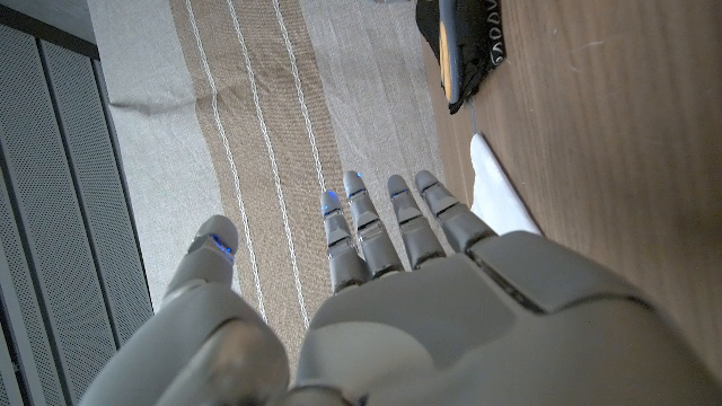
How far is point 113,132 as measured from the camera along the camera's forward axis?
4.207 feet

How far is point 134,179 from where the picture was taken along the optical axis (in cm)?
65.2

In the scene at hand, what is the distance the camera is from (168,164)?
62.8 centimetres

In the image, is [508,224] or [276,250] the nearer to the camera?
[508,224]

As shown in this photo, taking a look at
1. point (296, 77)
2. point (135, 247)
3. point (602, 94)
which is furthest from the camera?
point (135, 247)

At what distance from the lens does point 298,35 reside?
1.850 feet

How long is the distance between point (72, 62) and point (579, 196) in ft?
6.283

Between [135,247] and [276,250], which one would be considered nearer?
[276,250]

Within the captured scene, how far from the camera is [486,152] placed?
0.250 meters

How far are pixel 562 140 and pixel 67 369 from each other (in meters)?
1.549

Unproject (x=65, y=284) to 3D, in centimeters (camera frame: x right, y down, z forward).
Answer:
(-114.4, 27.4, 99.4)

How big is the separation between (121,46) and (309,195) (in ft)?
2.044

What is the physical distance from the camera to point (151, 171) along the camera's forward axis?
0.640 meters

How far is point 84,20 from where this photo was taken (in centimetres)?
114.7

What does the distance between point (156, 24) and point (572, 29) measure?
867mm

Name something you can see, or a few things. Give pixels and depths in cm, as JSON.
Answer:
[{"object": "striped curtain", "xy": [260, 113], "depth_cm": 57.5}]

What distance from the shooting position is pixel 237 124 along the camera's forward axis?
585 millimetres

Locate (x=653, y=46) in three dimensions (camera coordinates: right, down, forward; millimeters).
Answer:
(102, -51, 86)
